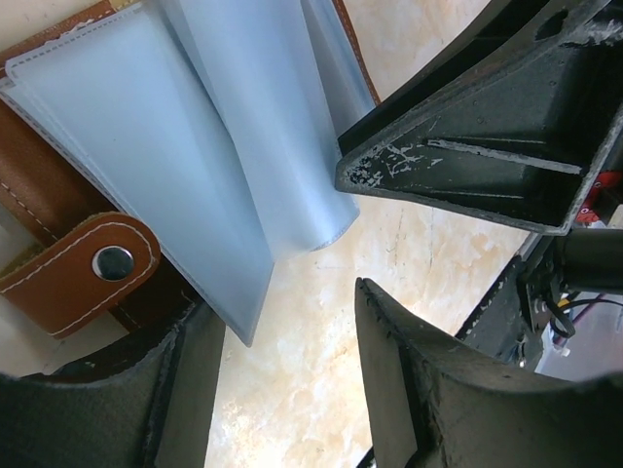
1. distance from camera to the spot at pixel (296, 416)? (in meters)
0.188 meters
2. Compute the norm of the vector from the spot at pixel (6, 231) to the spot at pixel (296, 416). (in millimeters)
138 millimeters
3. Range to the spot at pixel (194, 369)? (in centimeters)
10.0 centimeters
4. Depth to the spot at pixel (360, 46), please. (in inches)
8.3 inches
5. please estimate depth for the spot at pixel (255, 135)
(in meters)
0.143 meters
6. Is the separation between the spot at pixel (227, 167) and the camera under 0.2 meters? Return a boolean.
True
